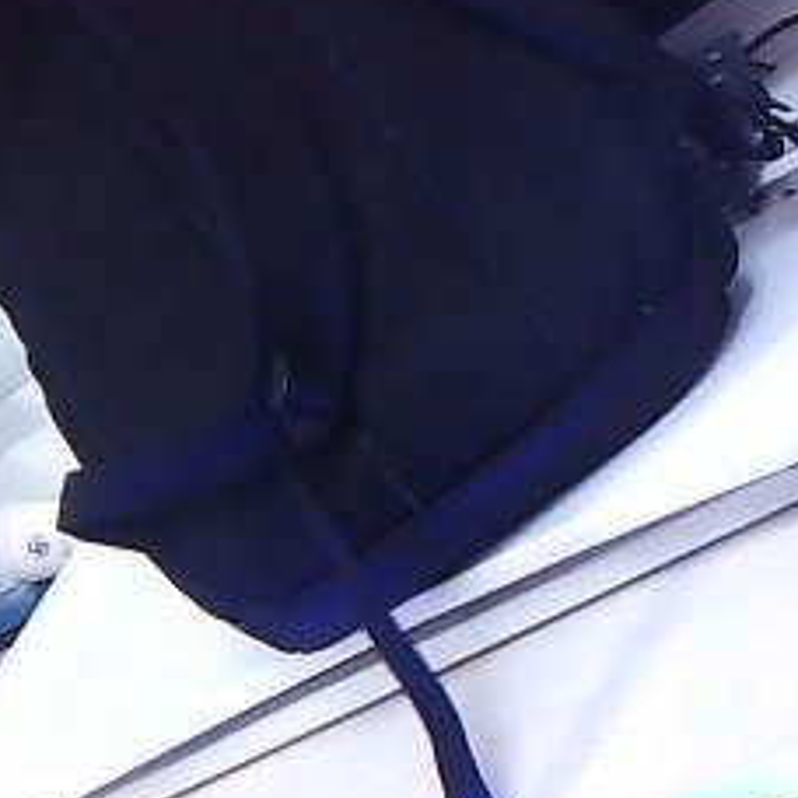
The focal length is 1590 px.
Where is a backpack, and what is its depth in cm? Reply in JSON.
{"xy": [327, 194], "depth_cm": 76.4}
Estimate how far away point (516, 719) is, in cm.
77.6
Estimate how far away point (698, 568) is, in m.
0.775
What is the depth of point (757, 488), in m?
0.736
